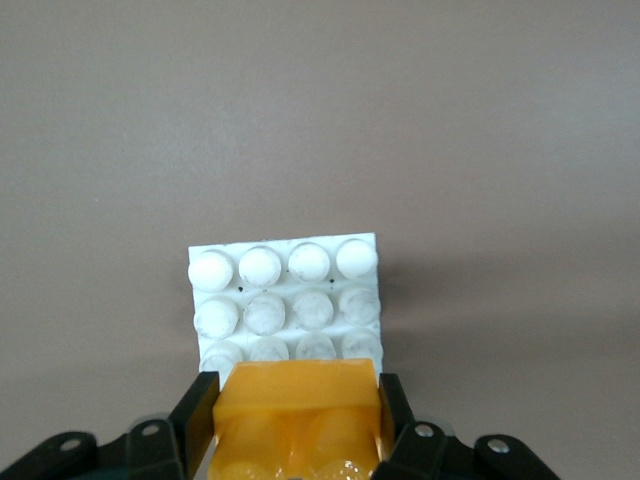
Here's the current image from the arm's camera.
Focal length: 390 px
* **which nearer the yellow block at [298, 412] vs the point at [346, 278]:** The yellow block at [298, 412].
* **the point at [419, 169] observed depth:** 10.8 in.
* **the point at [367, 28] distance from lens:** 10.3 in.
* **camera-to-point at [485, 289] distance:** 11.3 in.
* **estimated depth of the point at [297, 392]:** 5.9 in.
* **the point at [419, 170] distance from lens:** 10.8 in.
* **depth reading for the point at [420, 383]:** 11.4 in.
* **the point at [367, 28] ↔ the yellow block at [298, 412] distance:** 9.6 in.
